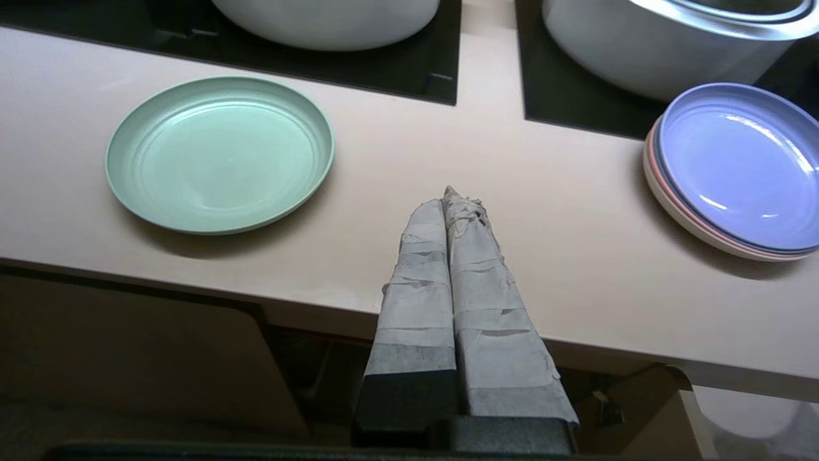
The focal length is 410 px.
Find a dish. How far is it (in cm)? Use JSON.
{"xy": [220, 154], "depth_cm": 39.1}
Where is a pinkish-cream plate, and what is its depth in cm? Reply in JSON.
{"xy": [665, 198], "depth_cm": 40.1}
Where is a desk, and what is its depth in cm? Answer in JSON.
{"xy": [512, 212], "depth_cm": 40.2}
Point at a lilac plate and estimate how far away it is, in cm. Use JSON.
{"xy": [736, 166], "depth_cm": 42.9}
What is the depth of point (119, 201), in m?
0.32
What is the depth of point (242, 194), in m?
0.37
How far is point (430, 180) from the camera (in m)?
0.41
